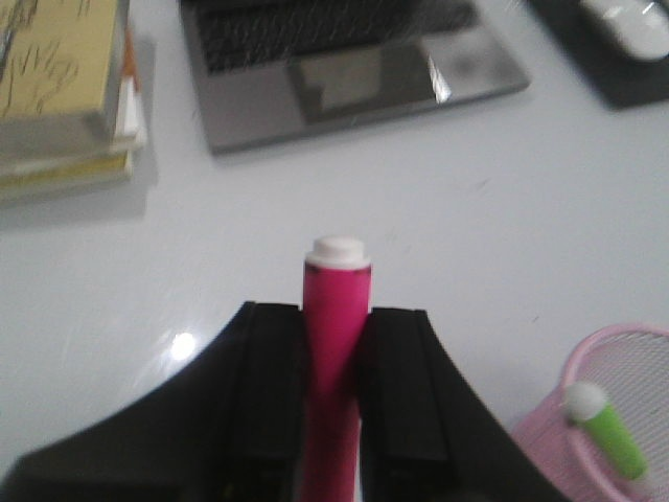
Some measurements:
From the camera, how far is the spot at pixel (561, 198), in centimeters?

About 41.3 cm.

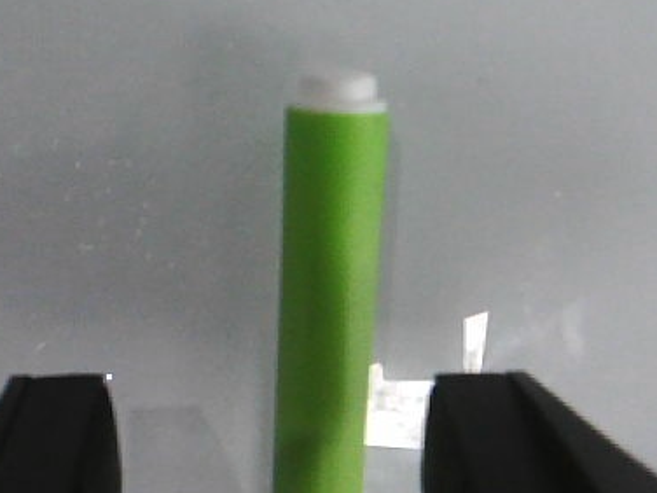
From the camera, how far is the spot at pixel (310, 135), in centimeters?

About 13.2 cm.

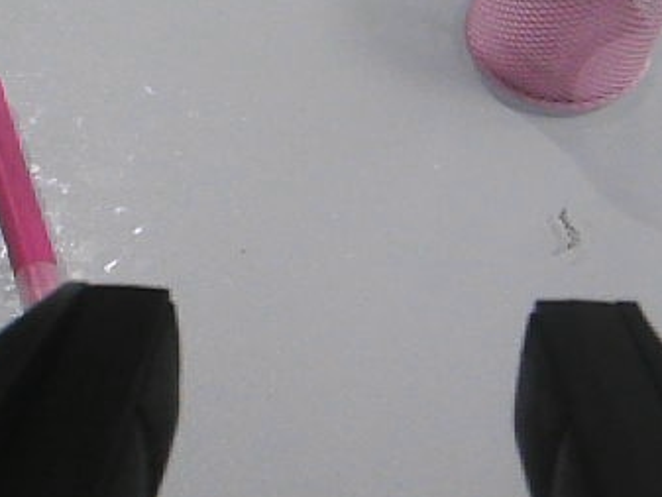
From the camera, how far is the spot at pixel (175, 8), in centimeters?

About 42.3 cm.

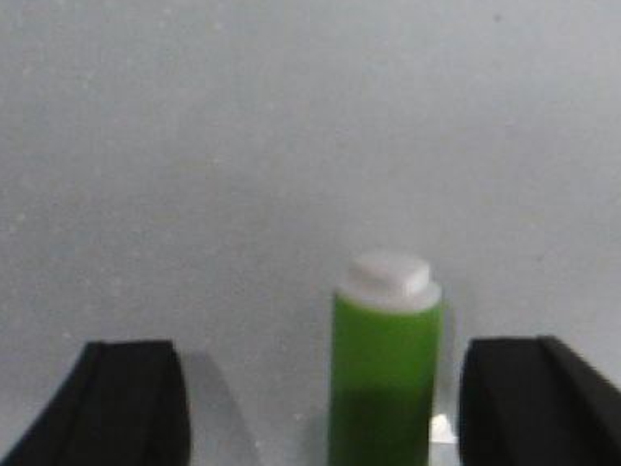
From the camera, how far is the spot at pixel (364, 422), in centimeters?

About 11.9 cm.

